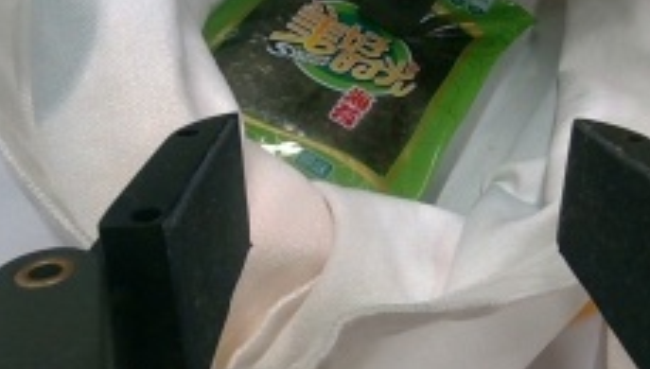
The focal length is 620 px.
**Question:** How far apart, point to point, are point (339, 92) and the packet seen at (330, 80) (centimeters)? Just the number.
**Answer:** 0.6

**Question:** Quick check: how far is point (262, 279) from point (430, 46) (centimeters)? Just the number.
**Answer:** 12.8

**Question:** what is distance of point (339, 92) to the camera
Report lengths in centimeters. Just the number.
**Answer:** 22.8

